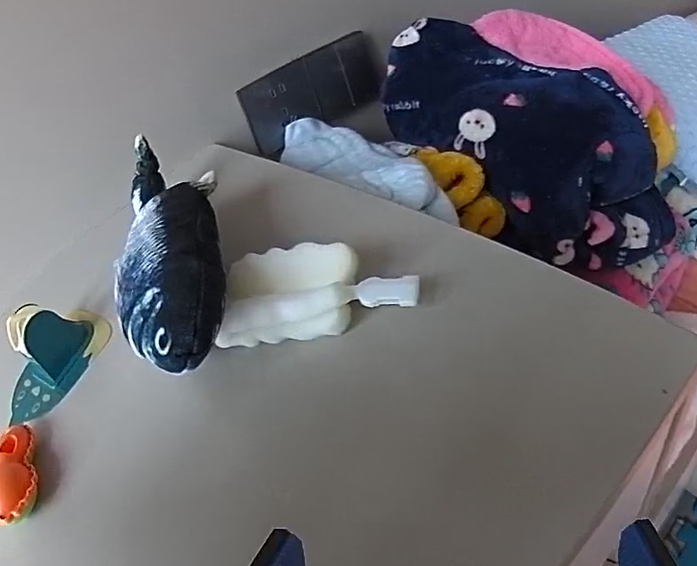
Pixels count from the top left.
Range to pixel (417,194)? 42.7 centimetres
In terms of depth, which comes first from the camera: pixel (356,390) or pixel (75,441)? pixel (356,390)
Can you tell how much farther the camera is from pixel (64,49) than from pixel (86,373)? 7.5 centimetres
